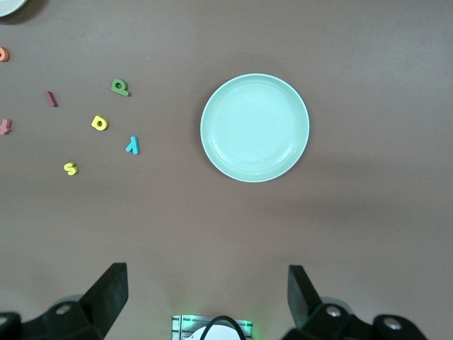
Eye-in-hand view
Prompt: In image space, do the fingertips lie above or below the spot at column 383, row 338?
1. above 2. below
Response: 1

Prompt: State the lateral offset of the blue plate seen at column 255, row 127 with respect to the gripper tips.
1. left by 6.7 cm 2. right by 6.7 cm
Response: 2

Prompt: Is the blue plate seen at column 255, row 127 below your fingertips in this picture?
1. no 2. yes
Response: 1

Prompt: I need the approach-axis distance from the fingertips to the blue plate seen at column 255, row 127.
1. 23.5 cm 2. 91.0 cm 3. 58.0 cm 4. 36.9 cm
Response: 4

